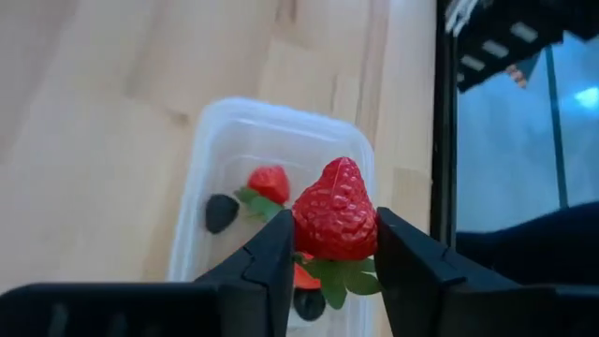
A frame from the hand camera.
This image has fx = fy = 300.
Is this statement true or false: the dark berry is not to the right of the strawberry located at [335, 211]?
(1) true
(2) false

1

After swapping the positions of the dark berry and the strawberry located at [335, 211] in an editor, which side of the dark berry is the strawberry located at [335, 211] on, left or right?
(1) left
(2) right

1

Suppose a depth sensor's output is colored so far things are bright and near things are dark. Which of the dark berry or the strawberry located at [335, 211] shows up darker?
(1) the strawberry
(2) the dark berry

1

